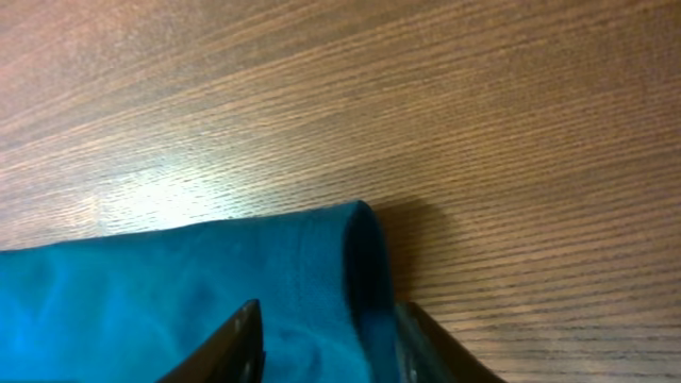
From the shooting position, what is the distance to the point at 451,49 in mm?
144

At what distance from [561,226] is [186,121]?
0.613ft

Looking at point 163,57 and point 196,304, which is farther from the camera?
point 163,57

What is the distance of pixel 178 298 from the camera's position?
0.158m

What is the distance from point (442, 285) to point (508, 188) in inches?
1.80

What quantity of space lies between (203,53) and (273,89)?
54 mm

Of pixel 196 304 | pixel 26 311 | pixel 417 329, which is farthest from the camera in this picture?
pixel 26 311

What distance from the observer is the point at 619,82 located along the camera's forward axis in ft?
0.399

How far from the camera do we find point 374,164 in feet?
0.498

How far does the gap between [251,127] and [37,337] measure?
0.188 m

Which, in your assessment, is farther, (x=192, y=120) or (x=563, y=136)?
(x=192, y=120)

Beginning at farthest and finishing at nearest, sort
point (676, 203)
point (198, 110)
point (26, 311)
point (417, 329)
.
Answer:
1. point (26, 311)
2. point (198, 110)
3. point (676, 203)
4. point (417, 329)

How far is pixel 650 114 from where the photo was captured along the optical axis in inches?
4.63

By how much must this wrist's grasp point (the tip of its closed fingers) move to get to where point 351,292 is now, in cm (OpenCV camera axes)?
(0.5, 0.0, 2.4)

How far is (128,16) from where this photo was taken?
0.713 ft

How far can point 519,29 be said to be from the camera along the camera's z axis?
0.442 feet

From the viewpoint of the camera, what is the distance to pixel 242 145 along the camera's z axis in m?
0.178

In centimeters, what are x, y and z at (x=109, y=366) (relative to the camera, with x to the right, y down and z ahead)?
(-12.5, 9.6, 18.7)

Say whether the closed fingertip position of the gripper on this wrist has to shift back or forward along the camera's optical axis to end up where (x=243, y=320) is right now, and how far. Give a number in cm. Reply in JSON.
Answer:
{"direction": "back", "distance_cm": 1.7}

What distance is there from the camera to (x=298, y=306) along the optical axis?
12.4cm

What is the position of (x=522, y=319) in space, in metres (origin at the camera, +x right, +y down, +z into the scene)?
(0.069, 0.048, 0.127)

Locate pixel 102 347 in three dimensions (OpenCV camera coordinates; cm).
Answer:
(-13.0, 8.7, 18.9)

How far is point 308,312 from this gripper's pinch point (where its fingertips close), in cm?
3.1

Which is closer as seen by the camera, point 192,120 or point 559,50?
point 559,50

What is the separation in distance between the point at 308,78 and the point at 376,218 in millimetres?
78

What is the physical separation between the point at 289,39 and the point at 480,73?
9.3 centimetres

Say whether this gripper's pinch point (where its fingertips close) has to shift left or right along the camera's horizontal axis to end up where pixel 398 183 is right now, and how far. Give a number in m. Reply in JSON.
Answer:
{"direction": "right", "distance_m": 0.026}
